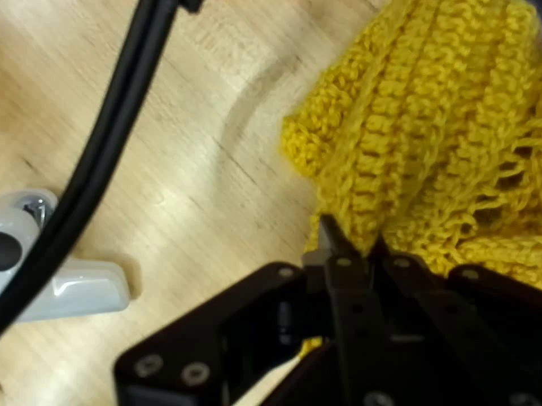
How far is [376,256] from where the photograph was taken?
0.456ft

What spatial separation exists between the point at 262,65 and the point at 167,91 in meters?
0.05

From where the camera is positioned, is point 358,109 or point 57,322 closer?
point 358,109

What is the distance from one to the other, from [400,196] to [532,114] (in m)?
0.07

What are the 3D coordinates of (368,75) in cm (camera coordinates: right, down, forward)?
(4.1, -5.3, 17.2)

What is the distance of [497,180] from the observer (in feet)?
0.56

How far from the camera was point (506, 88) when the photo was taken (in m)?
0.16

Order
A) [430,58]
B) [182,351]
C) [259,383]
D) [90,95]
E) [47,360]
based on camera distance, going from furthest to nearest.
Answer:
[47,360] → [90,95] → [430,58] → [259,383] → [182,351]

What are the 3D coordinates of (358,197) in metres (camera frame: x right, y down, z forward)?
(0.034, -0.002, 0.161)

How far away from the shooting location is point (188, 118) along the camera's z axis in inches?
8.62

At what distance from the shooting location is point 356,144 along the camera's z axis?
16.3 cm

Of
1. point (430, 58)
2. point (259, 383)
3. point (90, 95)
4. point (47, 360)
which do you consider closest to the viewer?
point (259, 383)

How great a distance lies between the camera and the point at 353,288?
108 mm

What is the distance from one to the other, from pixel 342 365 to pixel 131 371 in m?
0.04

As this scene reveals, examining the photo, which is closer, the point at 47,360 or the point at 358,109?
the point at 358,109

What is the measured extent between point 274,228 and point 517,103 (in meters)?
0.12

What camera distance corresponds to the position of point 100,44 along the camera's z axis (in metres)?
0.21

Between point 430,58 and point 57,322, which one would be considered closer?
point 430,58

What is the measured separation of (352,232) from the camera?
0.15 metres

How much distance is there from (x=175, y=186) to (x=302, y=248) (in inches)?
3.00

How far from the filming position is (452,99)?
0.531ft

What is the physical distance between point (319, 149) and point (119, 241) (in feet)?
0.40

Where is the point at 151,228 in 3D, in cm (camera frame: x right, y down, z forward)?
(-6.5, 1.4, 22.7)
